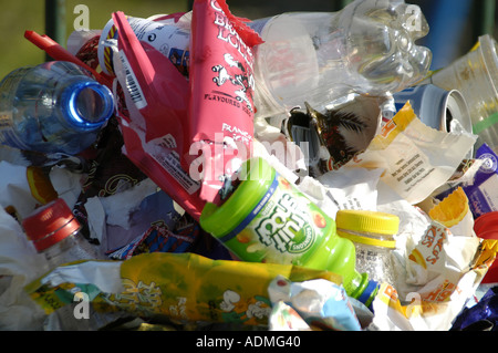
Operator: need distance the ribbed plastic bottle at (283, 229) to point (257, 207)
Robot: 24 mm
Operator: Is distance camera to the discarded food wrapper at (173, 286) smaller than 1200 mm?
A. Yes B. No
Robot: A. Yes
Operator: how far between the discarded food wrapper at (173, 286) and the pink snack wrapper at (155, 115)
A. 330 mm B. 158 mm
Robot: B. 158 mm
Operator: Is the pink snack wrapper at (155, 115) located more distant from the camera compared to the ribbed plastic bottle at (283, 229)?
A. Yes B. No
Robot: A. Yes
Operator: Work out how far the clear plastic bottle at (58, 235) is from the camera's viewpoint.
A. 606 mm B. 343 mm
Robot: A. 606 mm
